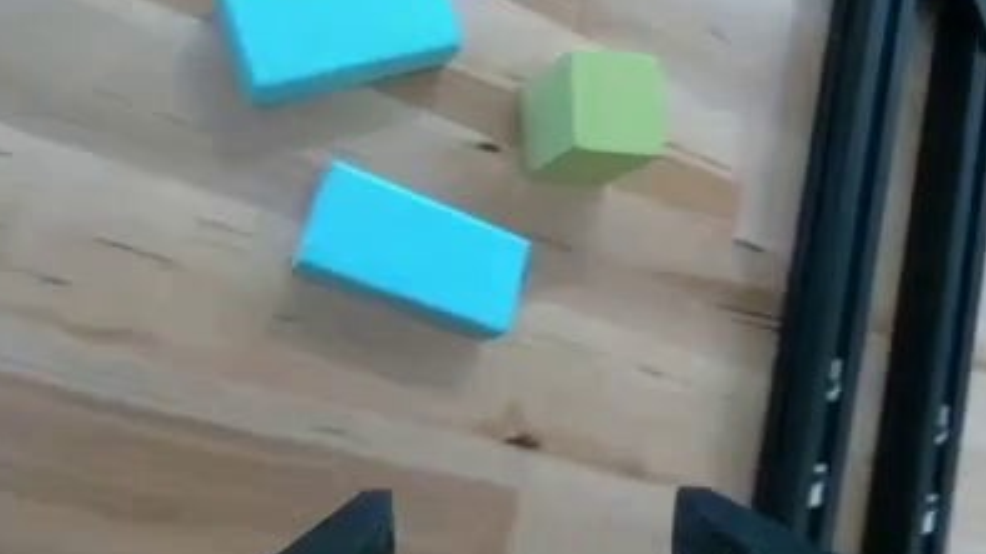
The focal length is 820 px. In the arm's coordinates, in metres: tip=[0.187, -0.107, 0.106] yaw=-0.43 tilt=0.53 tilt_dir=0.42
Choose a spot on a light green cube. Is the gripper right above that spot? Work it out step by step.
Light green cube: at (592, 103)
Where the gripper would land: (343, 462)
Offset right in the picture ≈ 0.065 m
Offset up in the picture ≈ 0.101 m
Picture right, in the arm's axes = (cos(yaw), sin(yaw)) = (cos(-0.43), sin(-0.43)) = (0.909, -0.417)
Picture up, in the arm's axes = (-sin(yaw), cos(yaw)) = (0.417, 0.909)
Move = offset right · picture right + offset up · picture up = 0.065 · (0.909, -0.417) + 0.101 · (0.417, 0.909) = (0.101, 0.065) m
Target = tip + move = (0.187, -0.107) + (0.101, 0.065) = (0.288, -0.042) m
Distance to move = √(0.101² + 0.065²) = 0.120 m
Lined up (within 0.02 m)? 0.120 ≥ 0.02, so no
